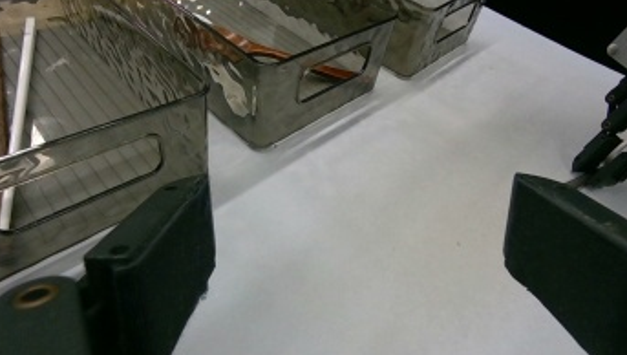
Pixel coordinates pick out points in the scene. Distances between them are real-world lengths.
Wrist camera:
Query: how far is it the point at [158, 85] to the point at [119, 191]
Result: Roughly 0.088 metres
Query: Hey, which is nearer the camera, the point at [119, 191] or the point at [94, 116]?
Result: The point at [119, 191]
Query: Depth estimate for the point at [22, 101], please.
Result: Roughly 0.292 metres
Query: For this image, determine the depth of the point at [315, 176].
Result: Roughly 0.293 metres
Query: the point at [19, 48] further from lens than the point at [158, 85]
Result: Yes
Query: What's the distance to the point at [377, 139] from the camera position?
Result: Roughly 0.332 metres
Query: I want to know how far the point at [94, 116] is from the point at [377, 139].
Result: Roughly 0.220 metres
